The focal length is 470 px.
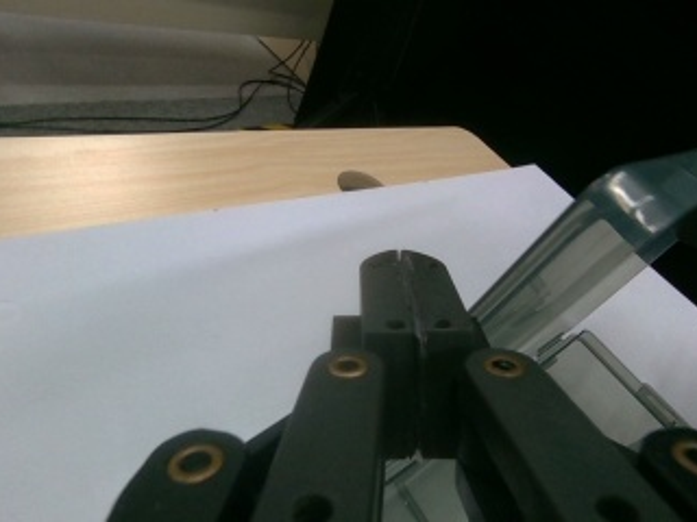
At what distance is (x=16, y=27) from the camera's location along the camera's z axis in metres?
1.434

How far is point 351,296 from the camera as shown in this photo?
277 millimetres

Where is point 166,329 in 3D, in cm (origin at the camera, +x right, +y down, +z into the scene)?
(-8.3, 3.1, 21.5)

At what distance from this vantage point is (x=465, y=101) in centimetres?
114.9

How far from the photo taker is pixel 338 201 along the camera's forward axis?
13.31 inches

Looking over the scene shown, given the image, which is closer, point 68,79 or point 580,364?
point 580,364

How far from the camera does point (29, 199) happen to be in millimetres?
261

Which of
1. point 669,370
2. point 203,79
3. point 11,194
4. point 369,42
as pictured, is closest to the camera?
point 11,194

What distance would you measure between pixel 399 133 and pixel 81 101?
1222mm

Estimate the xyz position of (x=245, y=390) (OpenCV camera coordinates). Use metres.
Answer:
(-0.046, 0.057, 0.210)

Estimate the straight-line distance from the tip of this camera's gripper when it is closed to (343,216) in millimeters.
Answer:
218

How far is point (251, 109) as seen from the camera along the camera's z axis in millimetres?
1662

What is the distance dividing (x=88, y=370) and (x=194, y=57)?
178.2 centimetres

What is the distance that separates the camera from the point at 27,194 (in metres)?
0.261

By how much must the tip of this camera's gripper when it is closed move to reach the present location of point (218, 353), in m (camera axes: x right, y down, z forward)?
(-0.070, 0.035, 0.104)

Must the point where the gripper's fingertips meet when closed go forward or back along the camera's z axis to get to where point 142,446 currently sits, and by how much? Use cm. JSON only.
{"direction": "forward", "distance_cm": 6.5}

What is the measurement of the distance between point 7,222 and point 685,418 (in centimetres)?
44.1

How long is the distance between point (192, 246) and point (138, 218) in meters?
0.054

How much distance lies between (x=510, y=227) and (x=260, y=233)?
237mm

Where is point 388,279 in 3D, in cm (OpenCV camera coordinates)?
(0.9, 0.4, 10.1)

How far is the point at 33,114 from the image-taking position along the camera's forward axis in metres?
1.250

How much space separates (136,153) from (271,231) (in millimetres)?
116

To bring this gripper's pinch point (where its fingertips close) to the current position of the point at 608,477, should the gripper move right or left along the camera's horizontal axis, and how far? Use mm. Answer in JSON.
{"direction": "right", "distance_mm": 16}

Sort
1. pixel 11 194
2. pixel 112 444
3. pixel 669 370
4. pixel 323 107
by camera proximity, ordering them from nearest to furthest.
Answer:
pixel 112 444
pixel 11 194
pixel 669 370
pixel 323 107

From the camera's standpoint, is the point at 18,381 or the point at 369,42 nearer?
the point at 18,381

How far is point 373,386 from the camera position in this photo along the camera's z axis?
0.217ft
